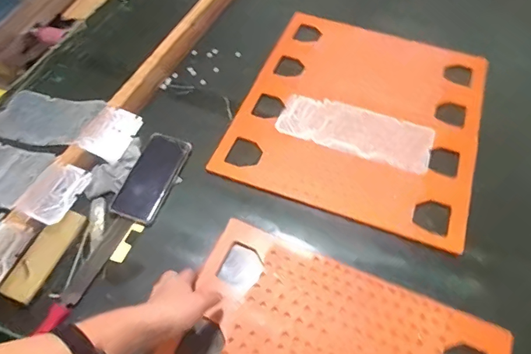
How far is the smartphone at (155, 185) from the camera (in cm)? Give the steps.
Edges: (174, 138), (128, 219)
True span across the view: about 15.7 cm
Span in pixels = sqrt((174 - 128)^2 + (219 - 138)^2) = 93 px
Focal length: about 440 px
Depth = focal length * true span / span in pixels = 440 * 15.7 / 93 = 74.3 cm
